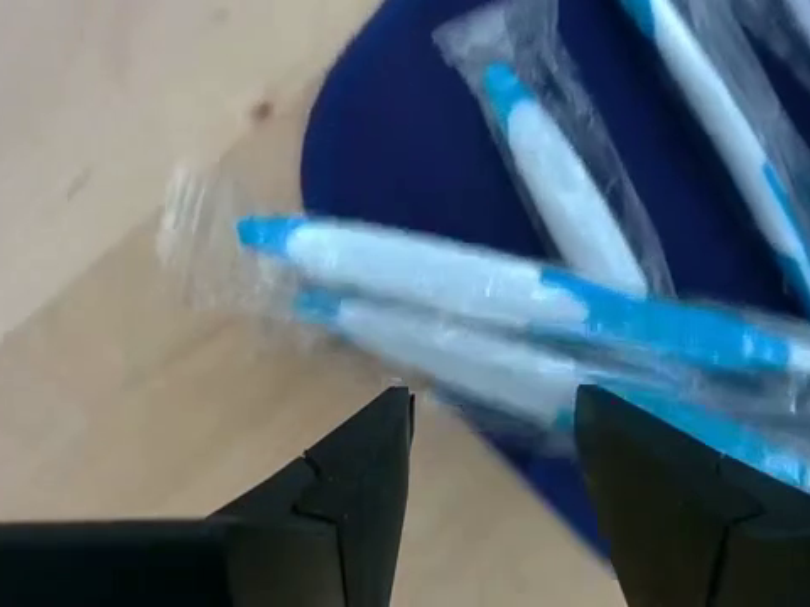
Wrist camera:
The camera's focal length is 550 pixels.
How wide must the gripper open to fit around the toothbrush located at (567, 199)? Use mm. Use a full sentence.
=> To fit around the toothbrush located at (567, 199), the fingers should spread 14mm.
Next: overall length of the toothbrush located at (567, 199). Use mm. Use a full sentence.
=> The overall length of the toothbrush located at (567, 199) works out to 55mm.
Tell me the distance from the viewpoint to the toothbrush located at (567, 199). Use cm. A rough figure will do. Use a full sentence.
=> The toothbrush located at (567, 199) is at a depth of 12cm.
